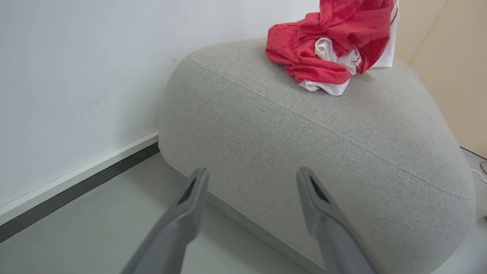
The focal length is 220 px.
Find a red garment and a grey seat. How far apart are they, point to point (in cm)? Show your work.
Red garment: pixel (353, 18), depth ~ 31.3 cm
Grey seat: pixel (249, 127), depth ~ 34.0 cm
Offset in the image plane ~ 21.9 cm
Depth offset = 34.0 - 31.3 = 2.7 cm
Total distance = sqrt(offset in the image plane**2 + depth offset**2) = sqrt(21.9**2 + 2.7**2) = 22.1 cm
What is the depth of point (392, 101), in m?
0.375
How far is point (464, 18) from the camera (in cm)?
103.6
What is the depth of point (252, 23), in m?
0.733
